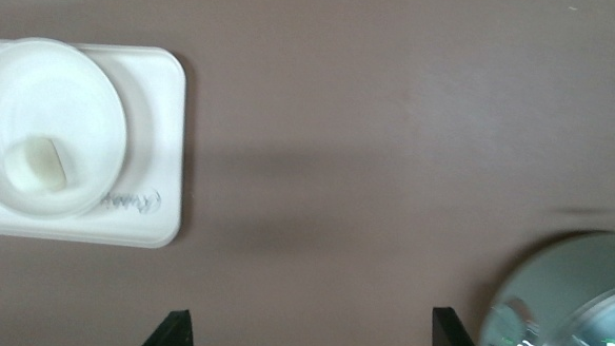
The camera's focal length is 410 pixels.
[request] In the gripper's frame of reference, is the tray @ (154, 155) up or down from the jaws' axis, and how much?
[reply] up by 1.5 inches
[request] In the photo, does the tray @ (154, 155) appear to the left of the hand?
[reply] yep
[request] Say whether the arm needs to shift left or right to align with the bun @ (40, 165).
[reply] left
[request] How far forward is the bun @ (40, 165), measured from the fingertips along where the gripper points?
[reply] 11.0 inches
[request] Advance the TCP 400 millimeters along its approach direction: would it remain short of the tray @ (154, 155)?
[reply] nope
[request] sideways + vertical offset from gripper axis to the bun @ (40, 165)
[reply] left by 12.2 inches and up by 1.2 inches
